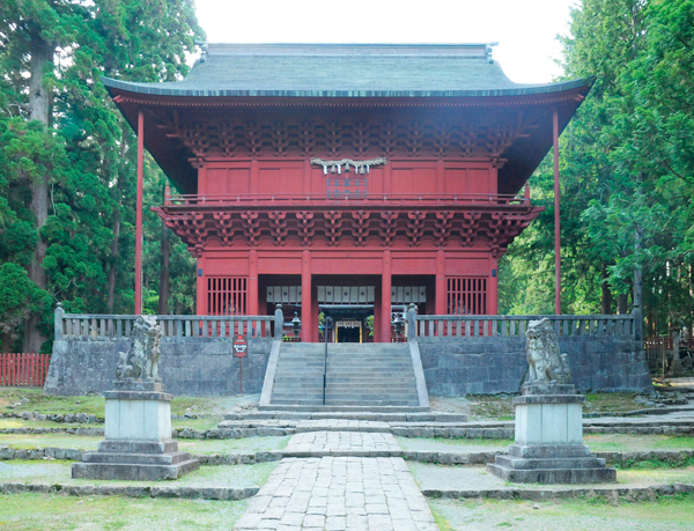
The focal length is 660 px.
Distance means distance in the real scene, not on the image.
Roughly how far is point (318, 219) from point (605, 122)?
12.7 meters

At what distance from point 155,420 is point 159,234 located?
28148 mm

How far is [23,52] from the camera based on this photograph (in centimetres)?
2838

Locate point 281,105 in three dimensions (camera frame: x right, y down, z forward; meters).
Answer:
(-2.04, -4.98, 20.72)

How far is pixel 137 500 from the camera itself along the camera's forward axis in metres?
7.83

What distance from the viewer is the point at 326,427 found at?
1280cm

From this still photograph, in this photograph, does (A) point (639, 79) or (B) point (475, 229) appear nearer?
(A) point (639, 79)

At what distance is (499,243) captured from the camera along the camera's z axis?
22469mm

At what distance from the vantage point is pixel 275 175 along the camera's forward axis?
2278 centimetres

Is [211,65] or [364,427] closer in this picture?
[364,427]

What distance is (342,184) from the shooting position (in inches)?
892

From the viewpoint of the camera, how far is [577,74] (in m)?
27.7

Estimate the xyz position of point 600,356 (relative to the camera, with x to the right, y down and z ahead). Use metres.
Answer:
(7.09, 2.55, 18.55)

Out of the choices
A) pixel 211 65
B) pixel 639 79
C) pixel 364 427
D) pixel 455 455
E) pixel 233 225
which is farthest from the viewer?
pixel 211 65

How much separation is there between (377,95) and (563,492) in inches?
580

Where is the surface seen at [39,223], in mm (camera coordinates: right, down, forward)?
(-12243, -1660, 26484)

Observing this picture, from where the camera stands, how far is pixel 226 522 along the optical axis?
6766 mm

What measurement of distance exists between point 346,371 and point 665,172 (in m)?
9.43

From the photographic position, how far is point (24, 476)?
912 centimetres

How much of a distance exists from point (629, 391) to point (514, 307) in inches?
1311

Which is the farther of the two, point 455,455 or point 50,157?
point 50,157

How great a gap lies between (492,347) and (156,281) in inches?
1094

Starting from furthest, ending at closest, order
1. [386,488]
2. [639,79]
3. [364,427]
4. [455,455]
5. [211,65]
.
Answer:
[211,65] > [639,79] > [364,427] > [455,455] > [386,488]
